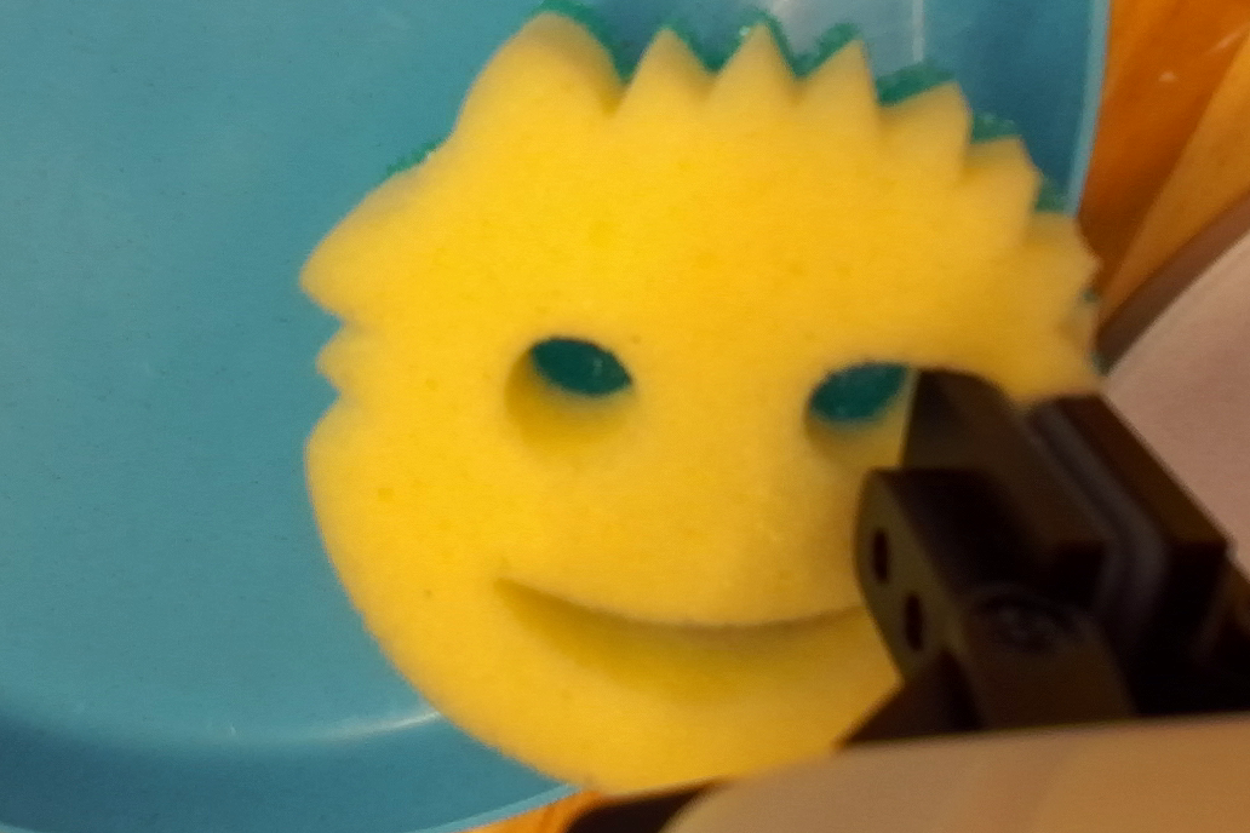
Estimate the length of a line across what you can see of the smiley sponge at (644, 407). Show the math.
Physical size ~ 9.4 cm
Opposite edges: (445, 713), (869, 63)
Size in pixels = sqrt((869 - 445)**2 + (713 - 63)**2) = 776 px
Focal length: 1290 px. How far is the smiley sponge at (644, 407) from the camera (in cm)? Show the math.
Depth = focal length * physical size / size in pixels = 1290 * 9.4 / 776 = 15.6 cm
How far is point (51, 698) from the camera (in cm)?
23.6
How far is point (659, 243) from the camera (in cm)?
14.3
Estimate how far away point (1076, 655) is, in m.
0.108
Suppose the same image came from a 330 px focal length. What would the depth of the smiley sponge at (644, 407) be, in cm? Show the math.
Depth = focal length * physical size / size in pixels = 330 * 9.4 / 776 = 4.0 cm
